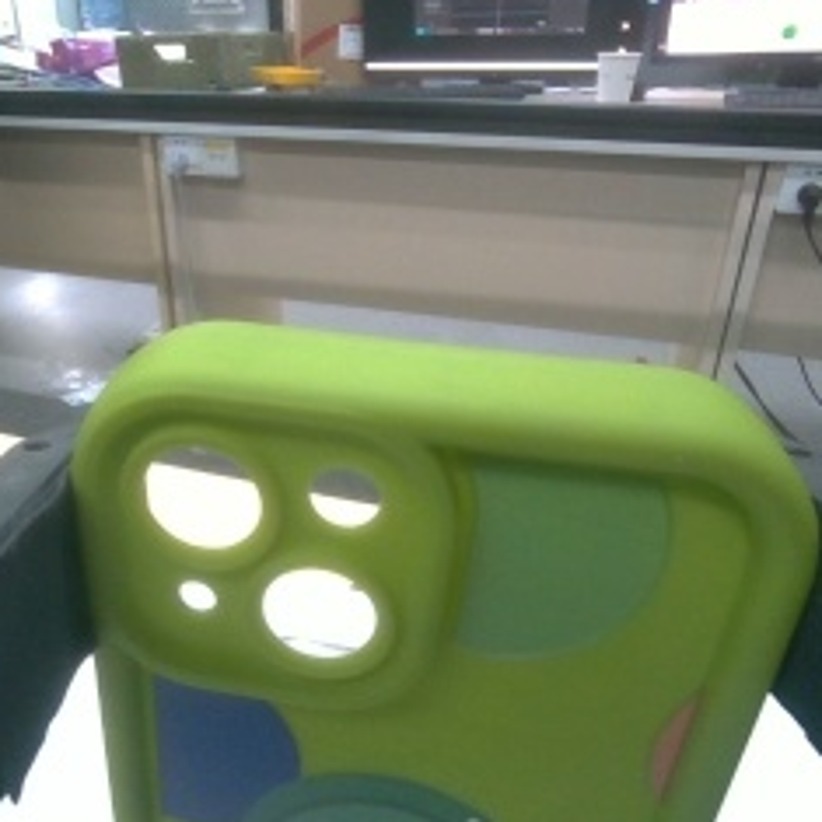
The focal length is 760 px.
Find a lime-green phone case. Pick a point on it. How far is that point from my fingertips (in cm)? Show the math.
Where the fingertips would meet: pixel (392, 469), depth ~ 11.2 cm
Lime-green phone case: pixel (459, 638), depth ~ 8.4 cm
Ahead = object depth - fingertip depth = 8.4 - 11.2 = -2.8 cm
Right of the fingertips ~ 0.5 cm
Down from the fingertips ~ 1.7 cm
Distance = sqrt(ahead**2 + right**2 + down**2) = sqrt((-2.8)**2 + 0.5**2 + 1.7**2) = 3.3 cm
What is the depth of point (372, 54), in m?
1.808
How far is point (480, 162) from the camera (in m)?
1.464
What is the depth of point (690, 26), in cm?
162.7
